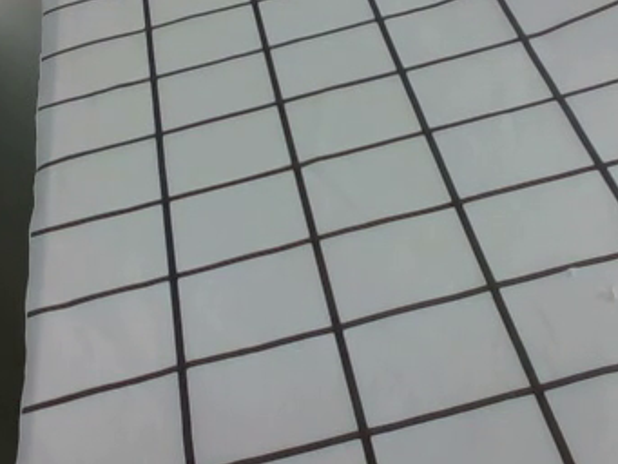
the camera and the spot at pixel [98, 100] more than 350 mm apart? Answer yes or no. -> Yes.
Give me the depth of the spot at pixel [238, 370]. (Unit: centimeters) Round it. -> 34
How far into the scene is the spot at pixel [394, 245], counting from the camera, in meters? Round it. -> 0.36
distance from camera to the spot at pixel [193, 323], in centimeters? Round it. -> 35
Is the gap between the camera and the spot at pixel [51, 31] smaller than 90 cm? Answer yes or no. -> Yes.
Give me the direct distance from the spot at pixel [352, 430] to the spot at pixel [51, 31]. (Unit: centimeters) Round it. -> 29
